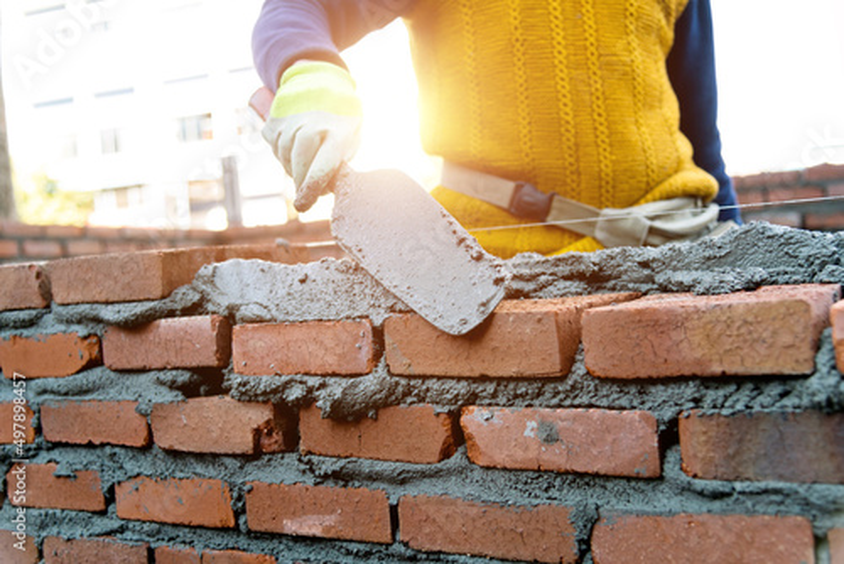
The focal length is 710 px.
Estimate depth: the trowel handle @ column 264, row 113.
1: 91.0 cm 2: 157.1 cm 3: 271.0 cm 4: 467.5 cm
1
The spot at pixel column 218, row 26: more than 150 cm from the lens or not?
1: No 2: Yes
1
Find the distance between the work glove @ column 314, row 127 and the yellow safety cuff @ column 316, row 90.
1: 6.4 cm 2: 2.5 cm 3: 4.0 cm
1
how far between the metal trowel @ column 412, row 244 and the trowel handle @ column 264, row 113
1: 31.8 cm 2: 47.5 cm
1
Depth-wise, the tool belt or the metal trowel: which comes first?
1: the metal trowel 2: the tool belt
1
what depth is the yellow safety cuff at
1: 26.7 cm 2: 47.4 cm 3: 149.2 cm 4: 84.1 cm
4
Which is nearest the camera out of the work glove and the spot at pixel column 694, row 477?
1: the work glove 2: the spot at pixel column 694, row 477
2
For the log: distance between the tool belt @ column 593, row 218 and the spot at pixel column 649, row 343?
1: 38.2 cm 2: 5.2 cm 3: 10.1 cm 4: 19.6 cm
1
